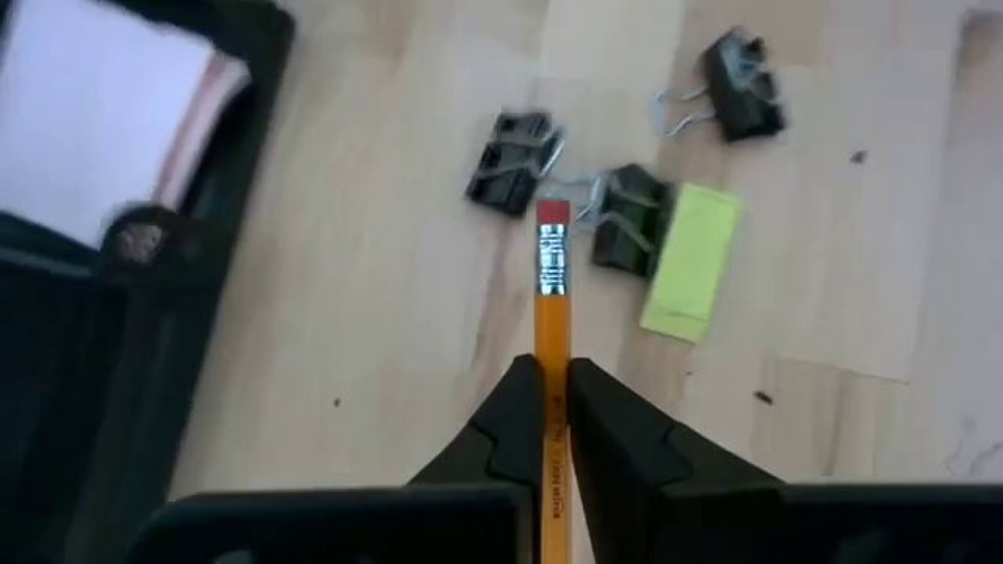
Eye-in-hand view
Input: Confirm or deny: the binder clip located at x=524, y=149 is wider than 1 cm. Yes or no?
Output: Yes
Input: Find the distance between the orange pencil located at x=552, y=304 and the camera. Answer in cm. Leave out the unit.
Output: 9.7
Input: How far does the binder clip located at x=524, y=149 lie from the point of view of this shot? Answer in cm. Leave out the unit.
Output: 16.0
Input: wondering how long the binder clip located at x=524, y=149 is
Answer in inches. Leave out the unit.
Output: 1.3
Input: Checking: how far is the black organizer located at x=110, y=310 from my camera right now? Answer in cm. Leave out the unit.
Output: 16.4
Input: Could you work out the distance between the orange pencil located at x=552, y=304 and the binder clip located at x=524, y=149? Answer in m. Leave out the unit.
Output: 0.078
